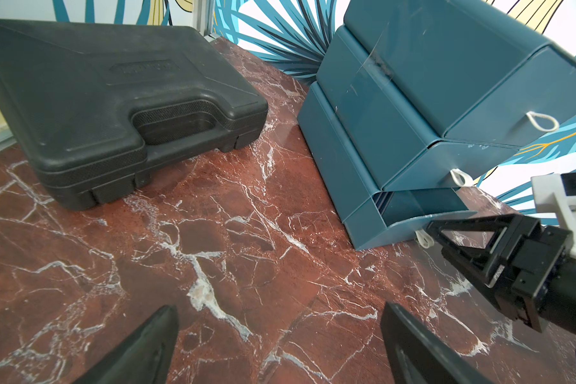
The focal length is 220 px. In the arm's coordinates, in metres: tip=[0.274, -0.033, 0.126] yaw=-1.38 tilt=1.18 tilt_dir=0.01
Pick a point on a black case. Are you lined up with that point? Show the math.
Black case: pixel (116, 100)
Where the gripper would land if lowered vertically: (223, 341)
Offset right in the picture ~ -0.137 m
Offset up in the picture ~ 0.163 m
Picture right, in the arm's axes = (cos(yaw), sin(yaw)) = (cos(-1.38), sin(-1.38)) = (0.190, -0.982)
Picture up, in the arm's axes = (-sin(yaw), cos(yaw)) = (0.982, 0.190)
Move = offset right * picture right + offset up * picture up = -0.137 * (0.190, -0.982) + 0.163 * (0.982, 0.190) = (0.134, 0.166) m
Goal = tip + move = (0.274, -0.033) + (0.134, 0.166) = (0.408, 0.133) m
Length of the move = sqrt(0.134**2 + 0.166**2) = 0.213 m
Lined up (within 0.02 m)? 0.213 >= 0.02, so no
